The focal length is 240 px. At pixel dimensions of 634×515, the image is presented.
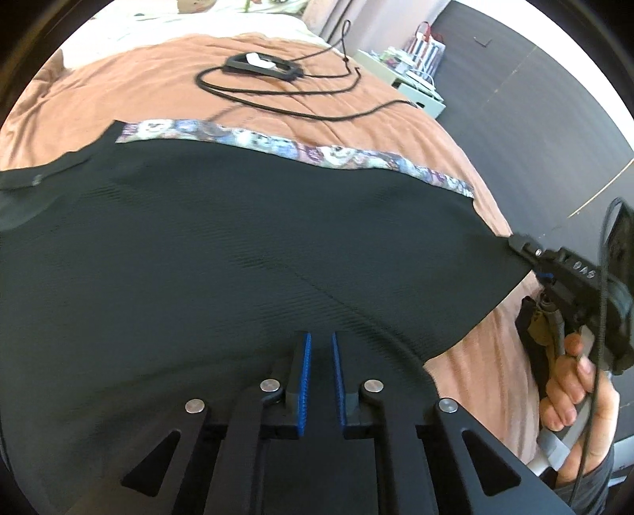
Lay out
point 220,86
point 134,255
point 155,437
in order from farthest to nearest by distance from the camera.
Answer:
point 220,86, point 134,255, point 155,437

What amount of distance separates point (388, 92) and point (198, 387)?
44.3 centimetres

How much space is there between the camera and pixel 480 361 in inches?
6.65

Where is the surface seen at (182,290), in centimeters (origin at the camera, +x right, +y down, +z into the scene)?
(-6.9, 0.8, 11.1)

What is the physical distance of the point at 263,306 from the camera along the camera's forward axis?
4.89 inches

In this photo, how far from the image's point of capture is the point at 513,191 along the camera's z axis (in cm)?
86.5

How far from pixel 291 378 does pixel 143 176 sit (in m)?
0.157

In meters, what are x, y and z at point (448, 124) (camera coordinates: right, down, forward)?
(0.721, -0.830, 1.018)

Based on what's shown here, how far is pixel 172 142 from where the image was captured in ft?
0.464

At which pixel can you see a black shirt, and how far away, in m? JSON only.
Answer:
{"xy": [238, 246], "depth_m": 0.133}

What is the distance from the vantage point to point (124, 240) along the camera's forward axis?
0.106 meters

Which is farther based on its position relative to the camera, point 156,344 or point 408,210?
point 408,210

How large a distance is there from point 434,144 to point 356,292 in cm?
25.2

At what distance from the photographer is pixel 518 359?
193 millimetres

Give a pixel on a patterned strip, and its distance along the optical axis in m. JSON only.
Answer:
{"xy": [317, 153], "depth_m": 0.190}

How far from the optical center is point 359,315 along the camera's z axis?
0.460 ft

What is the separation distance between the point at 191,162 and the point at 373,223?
5.62 inches

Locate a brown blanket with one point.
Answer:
(138,91)

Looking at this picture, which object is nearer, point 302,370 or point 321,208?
point 302,370

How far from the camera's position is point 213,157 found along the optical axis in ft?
0.492
